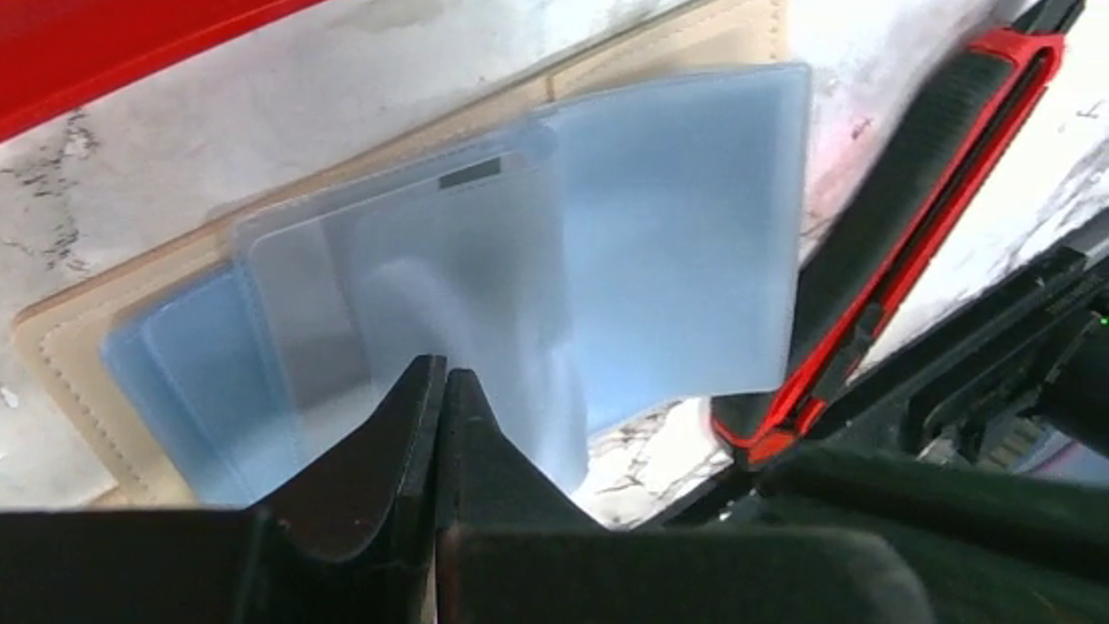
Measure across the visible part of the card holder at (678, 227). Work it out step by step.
Real span ≈ 13.8 cm
Edge pixels: (164, 444), (799, 210)
Apparent span = sqrt((799 - 164)^2 + (444 - 210)^2) = 677 px
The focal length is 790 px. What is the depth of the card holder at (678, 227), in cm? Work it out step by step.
Depth = focal length * real span / apparent span = 790 * 13.8 / 677 = 16.1 cm
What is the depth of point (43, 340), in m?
0.126
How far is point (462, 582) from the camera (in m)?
0.031
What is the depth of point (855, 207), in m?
0.222
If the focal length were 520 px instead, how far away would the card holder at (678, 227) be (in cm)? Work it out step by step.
Depth = focal length * real span / apparent span = 520 * 13.8 / 677 = 10.6 cm
